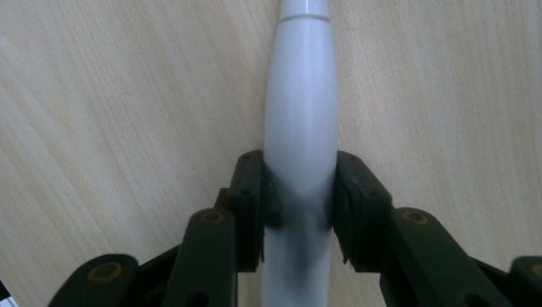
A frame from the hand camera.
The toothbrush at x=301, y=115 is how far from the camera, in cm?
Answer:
8.0 centimeters
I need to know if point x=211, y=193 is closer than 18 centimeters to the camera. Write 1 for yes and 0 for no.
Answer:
1
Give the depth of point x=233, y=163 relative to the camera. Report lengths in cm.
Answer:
11.3 centimeters
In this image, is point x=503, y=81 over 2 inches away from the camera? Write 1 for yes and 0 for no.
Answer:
1
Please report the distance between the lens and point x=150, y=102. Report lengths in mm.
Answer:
106 millimeters
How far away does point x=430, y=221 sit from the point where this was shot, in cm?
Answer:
6.6 centimeters
